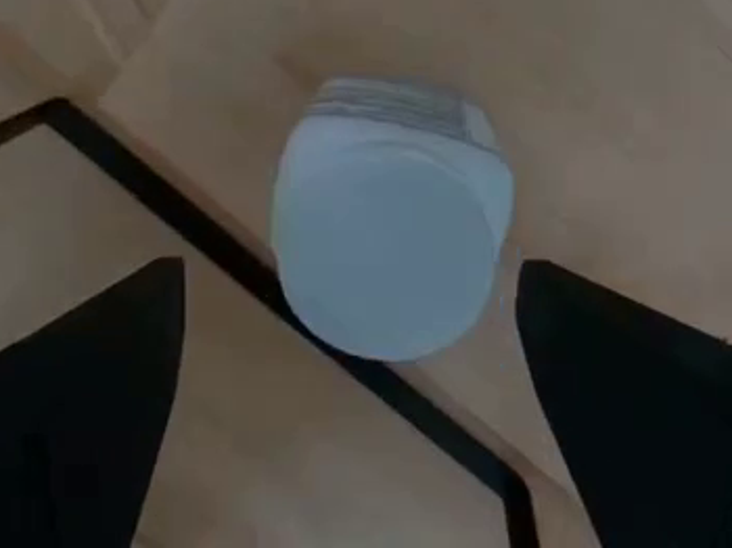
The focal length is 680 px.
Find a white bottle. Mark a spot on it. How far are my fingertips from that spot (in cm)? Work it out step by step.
Where the fingertips would meet: pixel (366, 296), depth ≈ 11.0 cm
White bottle: pixel (394, 185), depth ≈ 12.7 cm
Ahead = object depth - fingertip depth = 12.7 - 11.0 = 1.7 cm
Right of the fingertips ≈ 0.7 cm
Down from the fingertips ≈ -1.8 cm
Total distance = √(ahead² + right² + down²) = √(1.7² + 0.7² + (-1.8)²) = 2.6 cm
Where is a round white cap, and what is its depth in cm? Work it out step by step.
Location: (379, 226)
Edge pixels: (287, 295), (484, 218)
Apparent size = √((484 - 287)² + (295 - 218)²) = 212 px
Physical size ≈ 4.0 cm
Depth = focal length × physical size / apparent size = 680 × 4.0 / 212 = 12.8 cm
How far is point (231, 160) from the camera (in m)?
0.22
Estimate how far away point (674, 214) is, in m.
0.20
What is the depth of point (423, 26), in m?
0.20
